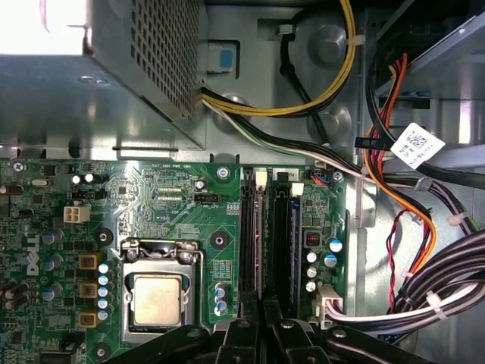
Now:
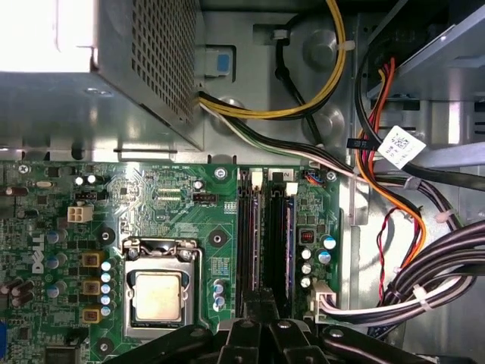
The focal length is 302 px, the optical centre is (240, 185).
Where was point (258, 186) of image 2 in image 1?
[262, 187]
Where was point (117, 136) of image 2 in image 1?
[116, 133]
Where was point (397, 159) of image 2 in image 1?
[412, 159]
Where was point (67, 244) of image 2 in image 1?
[63, 245]
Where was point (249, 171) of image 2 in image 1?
[253, 171]
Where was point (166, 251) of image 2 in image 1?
[166, 253]
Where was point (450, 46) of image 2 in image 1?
[468, 40]
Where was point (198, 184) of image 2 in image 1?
[200, 184]
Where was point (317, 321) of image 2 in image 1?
[322, 327]
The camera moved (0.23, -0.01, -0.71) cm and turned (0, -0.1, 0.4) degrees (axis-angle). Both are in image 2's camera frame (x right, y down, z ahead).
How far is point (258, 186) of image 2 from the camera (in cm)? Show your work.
Match in image 1: (262, 187)
Lens distortion: small
With the camera's turn undone = (262, 187) rotated by (0, 0.1, -0.4) degrees = (263, 187)
Disparity in x = 263 - 258 = 5 px, too small to triangulate
Estimated depth ~ 19.4 cm
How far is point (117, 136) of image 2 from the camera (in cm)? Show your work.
Match in image 1: (116, 133)
Lens distortion: small
With the camera's turn undone = (116, 133) rotated by (0, 0.1, -0.4) degrees = (116, 134)
Disparity in y = 134 - 136 = -2 px, too small to triangulate
Estimated depth ~ 14.7 cm
